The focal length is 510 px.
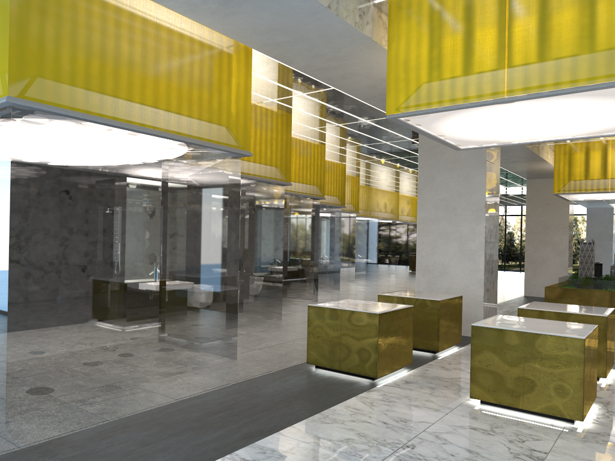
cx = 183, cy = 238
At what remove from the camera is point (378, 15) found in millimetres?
7927

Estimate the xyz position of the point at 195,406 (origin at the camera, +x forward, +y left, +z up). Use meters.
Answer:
(6.97, -0.16, -2.28)

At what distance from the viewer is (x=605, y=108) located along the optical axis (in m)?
6.86

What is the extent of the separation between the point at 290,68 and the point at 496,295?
27.1ft

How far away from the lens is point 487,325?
7.26 m

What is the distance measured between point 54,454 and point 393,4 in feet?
24.8

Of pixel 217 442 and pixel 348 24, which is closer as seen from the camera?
pixel 217 442

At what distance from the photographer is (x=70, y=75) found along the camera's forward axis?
679cm

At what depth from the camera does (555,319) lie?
29.7ft

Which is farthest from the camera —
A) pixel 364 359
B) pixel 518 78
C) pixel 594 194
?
pixel 594 194

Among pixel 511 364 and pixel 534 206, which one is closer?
pixel 511 364

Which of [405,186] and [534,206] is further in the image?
[405,186]

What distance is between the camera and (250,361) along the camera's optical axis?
9.57m

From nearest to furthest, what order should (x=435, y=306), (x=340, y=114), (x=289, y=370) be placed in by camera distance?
(x=289, y=370)
(x=435, y=306)
(x=340, y=114)

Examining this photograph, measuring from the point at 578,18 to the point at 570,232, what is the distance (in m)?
21.3

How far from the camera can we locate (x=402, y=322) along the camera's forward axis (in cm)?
895

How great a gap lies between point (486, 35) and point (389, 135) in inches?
436

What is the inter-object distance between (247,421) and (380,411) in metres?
1.93

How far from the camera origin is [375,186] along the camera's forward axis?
108 feet

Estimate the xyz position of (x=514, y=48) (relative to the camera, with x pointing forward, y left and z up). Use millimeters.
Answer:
(6475, -4196, 2394)

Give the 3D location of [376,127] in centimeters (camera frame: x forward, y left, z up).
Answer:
(1610, -610, 348)

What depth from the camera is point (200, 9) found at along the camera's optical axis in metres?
6.91

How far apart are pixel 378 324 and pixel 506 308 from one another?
13.7 metres
